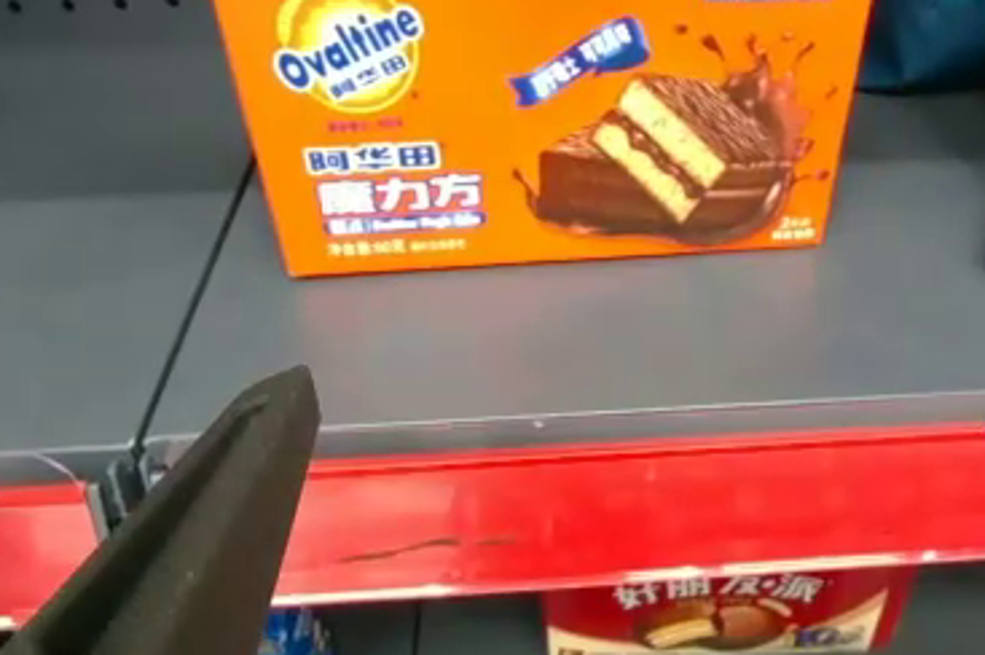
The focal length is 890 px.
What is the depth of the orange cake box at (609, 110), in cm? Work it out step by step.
Physical span ≈ 18.0 cm
Opposite edges: (245, 110), (846, 110)
Apparent span = 846 - 245 = 601 px
Distance = focal length × physical span / apparent span = 890 × 18.0 / 601 = 26.7 cm
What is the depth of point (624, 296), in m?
0.284
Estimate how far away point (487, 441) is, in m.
0.241
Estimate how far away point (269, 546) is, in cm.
10.6
